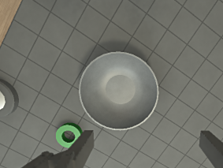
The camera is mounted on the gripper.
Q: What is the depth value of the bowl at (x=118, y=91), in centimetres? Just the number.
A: 42.9
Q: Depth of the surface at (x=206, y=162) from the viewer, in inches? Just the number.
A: 17.0
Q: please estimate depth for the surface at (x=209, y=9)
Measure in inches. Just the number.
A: 15.3
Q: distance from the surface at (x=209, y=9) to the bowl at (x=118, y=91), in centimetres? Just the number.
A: 27.1
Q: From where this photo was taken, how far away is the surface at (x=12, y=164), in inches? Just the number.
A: 19.2
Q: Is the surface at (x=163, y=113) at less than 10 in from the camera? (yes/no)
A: No
